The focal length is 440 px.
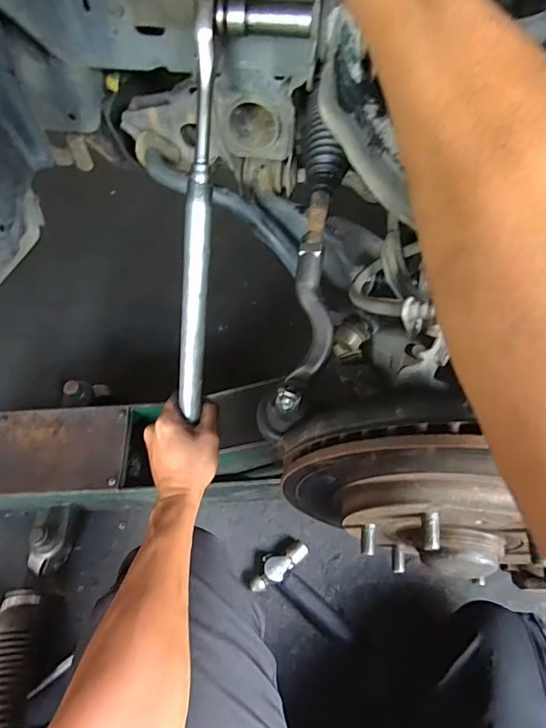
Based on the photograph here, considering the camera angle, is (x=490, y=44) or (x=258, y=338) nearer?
(x=490, y=44)

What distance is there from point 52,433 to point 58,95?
20.91 inches

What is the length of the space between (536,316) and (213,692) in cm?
45.0

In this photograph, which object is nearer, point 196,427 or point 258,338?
point 196,427

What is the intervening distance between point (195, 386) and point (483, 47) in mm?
392

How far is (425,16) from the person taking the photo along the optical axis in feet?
0.54

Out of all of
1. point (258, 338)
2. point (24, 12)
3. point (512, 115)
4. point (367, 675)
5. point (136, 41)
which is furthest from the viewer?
point (258, 338)

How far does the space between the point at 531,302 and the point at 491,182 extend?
0.04m

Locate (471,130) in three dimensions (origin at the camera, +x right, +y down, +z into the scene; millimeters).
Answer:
(70, -83, 156)

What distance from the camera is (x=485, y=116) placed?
0.505 ft

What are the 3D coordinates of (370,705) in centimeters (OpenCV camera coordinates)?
(14.3, 50.4, 65.4)

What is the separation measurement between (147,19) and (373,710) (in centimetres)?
91.8

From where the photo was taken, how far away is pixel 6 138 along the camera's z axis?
0.41 m

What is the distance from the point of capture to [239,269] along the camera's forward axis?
3.769ft

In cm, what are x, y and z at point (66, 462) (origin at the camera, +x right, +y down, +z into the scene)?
(-35.2, 16.8, 74.0)

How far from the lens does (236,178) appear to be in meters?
0.61

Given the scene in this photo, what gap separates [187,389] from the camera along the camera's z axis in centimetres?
48.7

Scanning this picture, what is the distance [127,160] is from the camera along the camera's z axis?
0.62 m

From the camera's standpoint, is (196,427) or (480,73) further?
(196,427)

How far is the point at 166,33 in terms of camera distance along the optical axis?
17.27 inches

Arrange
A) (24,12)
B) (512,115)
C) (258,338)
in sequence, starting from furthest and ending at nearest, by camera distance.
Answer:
(258,338) > (24,12) > (512,115)

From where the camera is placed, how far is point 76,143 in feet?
1.79

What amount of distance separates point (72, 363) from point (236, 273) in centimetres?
46.0
